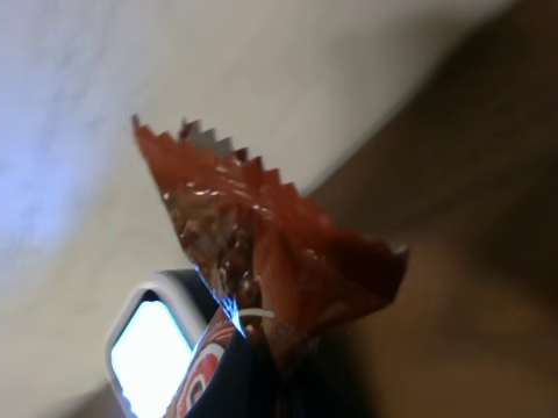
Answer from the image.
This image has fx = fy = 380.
In this image, the depth of the point at (129,124) is roughly 0.162 m.
The distance from the point at (129,124) to the point at (19,161) is 0.053 m.
The point at (109,66) and the point at (431,30) are 0.135 m apart.
In terms of distance to the camera, between the point at (431,30) and the point at (109,66) the larger belongs to the point at (431,30).
When the point at (72,381) and the point at (390,67) are compared by distance to the camera, the closer is the point at (390,67).
Going straight from the point at (390,67) to the point at (161,124) covers 0.107 m.
The photo places the point at (161,124) at a depth of 0.166 m.
